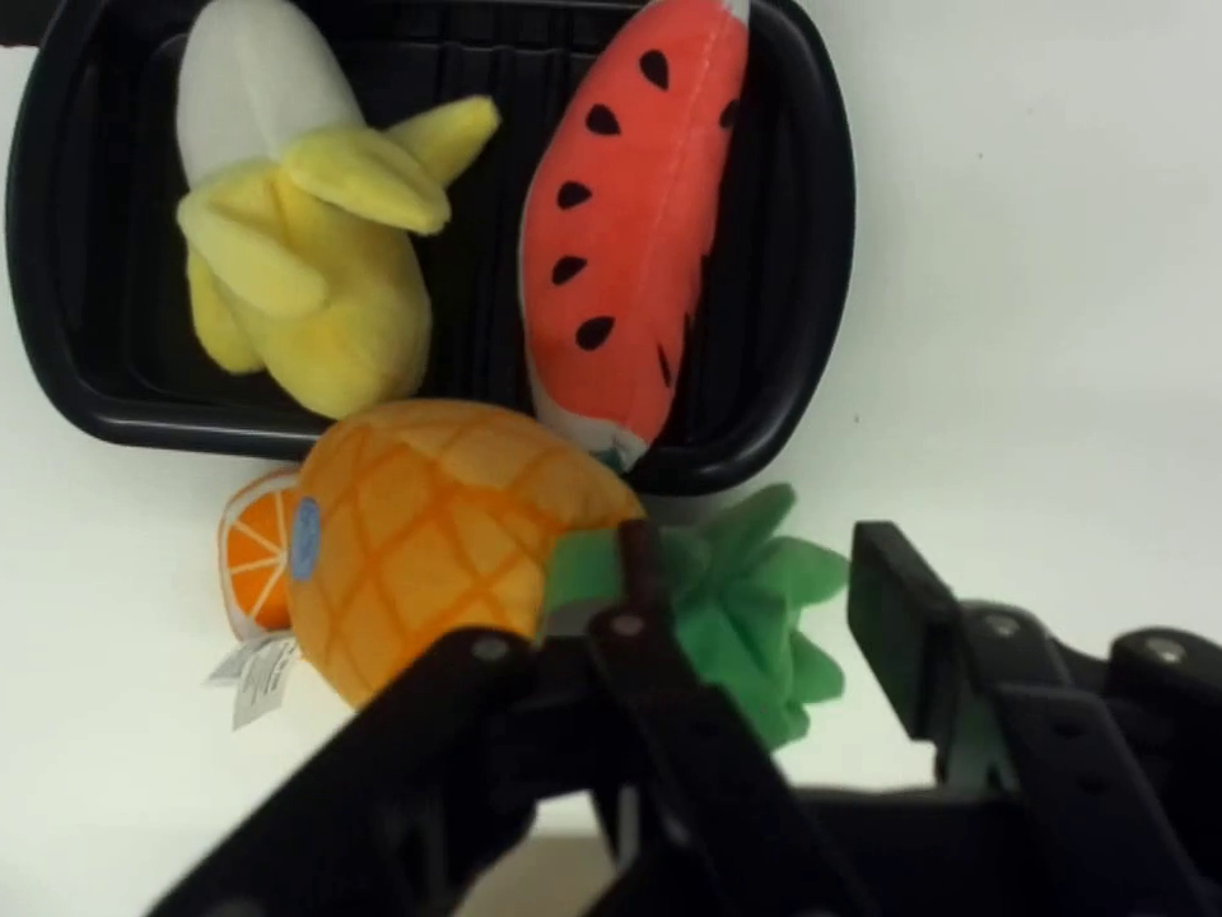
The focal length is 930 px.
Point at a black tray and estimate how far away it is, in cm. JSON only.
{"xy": [126, 373], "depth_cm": 30.5}
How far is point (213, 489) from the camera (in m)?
0.31
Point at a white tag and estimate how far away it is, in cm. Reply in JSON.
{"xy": [274, 660], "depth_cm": 29.3}
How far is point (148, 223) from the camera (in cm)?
31.1
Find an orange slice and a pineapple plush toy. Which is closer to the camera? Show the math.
Orange slice: at (256, 513), depth: about 27.3 cm
Pineapple plush toy: at (399, 543), depth: about 19.0 cm
Compare the depths: 19.0 < 27.3
Closer to the camera: pineapple plush toy
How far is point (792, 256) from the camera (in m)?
0.28
